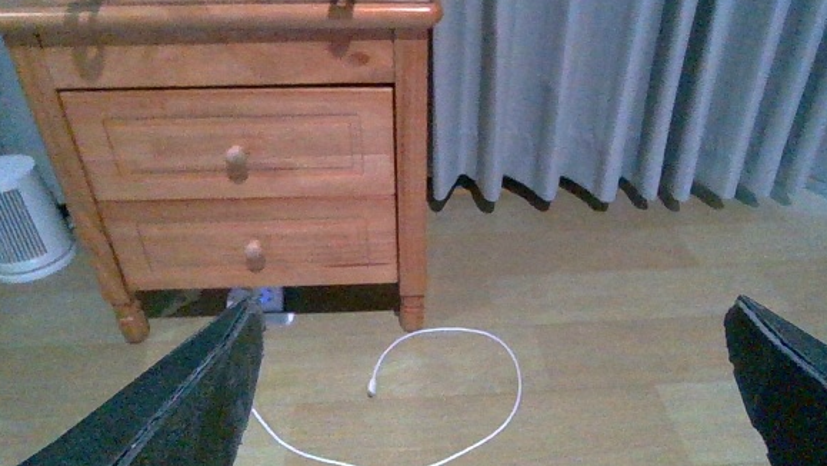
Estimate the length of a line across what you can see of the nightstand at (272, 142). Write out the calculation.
Physical size ≈ 44.9 cm
Edges: (48, 151), (426, 136)
Apparent size = sqrt((426 - 48)^2 + (151 - 136)^2) = 378 px
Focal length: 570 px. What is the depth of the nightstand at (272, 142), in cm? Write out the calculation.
Distance = focal length * physical size / apparent size = 570 * 44.9 / 378 = 67.7 cm
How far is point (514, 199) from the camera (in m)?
1.230
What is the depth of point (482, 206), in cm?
120.9
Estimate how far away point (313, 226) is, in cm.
75.2
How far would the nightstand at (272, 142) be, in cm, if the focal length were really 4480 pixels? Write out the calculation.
Distance = focal length * physical size / apparent size = 4480 * 44.9 / 378 = 532.1 cm
